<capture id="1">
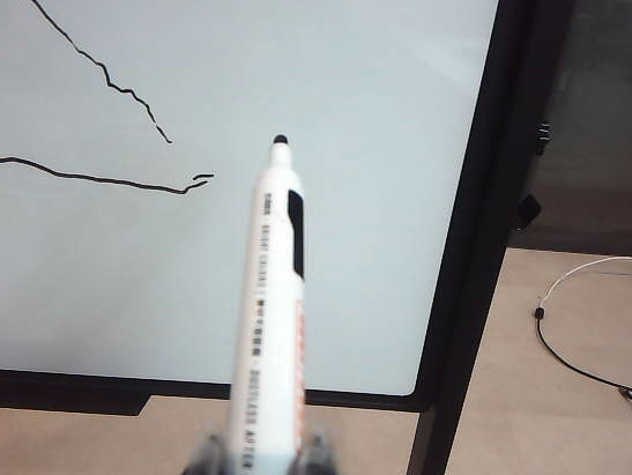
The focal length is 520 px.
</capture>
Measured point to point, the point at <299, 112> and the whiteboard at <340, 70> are 3.4 centimetres apart.
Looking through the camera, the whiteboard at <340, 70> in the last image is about 31.0 centimetres away.
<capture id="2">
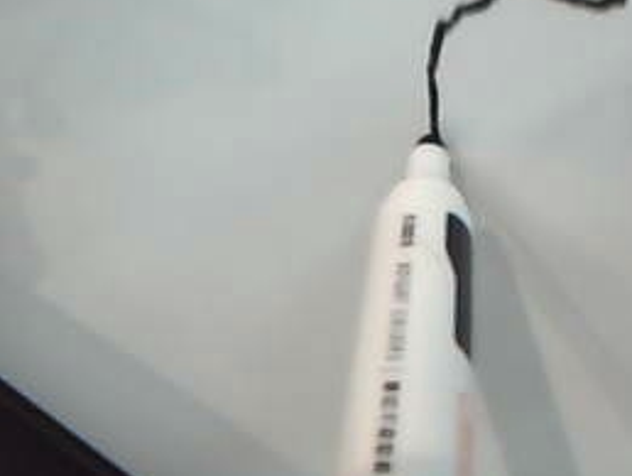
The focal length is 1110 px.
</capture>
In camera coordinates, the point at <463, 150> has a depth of 18.7 centimetres.
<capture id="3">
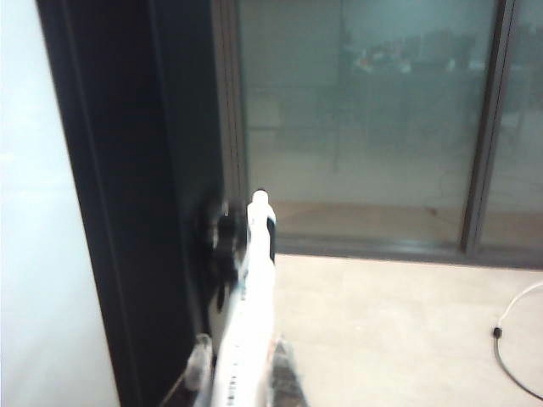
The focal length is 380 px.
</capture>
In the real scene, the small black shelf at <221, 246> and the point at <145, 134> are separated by 3.5 centimetres, point to point.
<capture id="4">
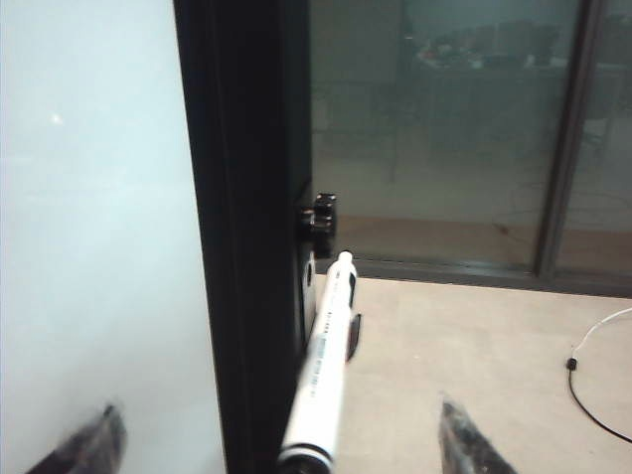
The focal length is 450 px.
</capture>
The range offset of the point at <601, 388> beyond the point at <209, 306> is 125.3 centimetres.
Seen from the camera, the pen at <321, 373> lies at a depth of 14.8 centimetres.
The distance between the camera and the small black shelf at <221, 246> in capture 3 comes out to 10.4 centimetres.
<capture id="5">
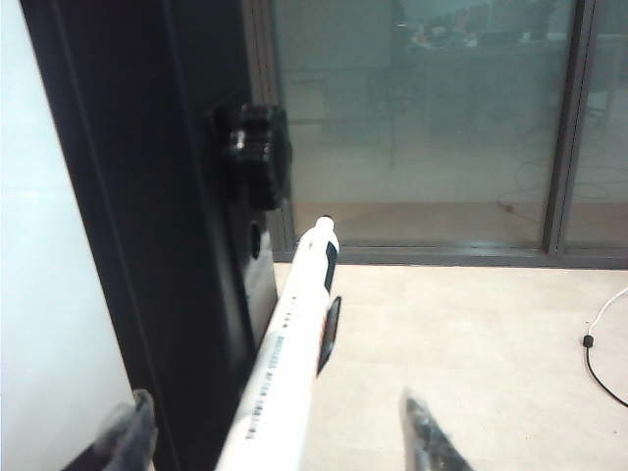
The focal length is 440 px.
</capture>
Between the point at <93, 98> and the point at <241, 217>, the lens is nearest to the point at <93, 98>.
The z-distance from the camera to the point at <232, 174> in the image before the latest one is 13.5 centimetres.
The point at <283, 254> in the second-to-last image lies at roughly 14.4 centimetres from the camera.
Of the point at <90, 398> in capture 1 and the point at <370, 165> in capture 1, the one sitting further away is the point at <90, 398> in capture 1.
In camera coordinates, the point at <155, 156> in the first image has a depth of 33.7 centimetres.
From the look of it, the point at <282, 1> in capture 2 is 20.7 centimetres from the camera.
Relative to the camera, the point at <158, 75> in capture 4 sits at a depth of 13.6 centimetres.
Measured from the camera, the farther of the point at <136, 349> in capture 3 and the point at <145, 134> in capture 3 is the point at <136, 349> in capture 3.
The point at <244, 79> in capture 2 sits 23.1 centimetres from the camera.
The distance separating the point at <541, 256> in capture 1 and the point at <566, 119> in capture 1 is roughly 56.8 centimetres.
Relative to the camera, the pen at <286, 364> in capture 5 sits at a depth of 9.7 centimetres.
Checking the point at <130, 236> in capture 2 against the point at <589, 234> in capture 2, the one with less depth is the point at <589, 234> in capture 2.
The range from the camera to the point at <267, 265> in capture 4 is 14.6 centimetres.
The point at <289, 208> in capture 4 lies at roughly 13.8 centimetres from the camera.
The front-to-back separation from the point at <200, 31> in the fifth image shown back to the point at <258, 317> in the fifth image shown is 3.2 centimetres.
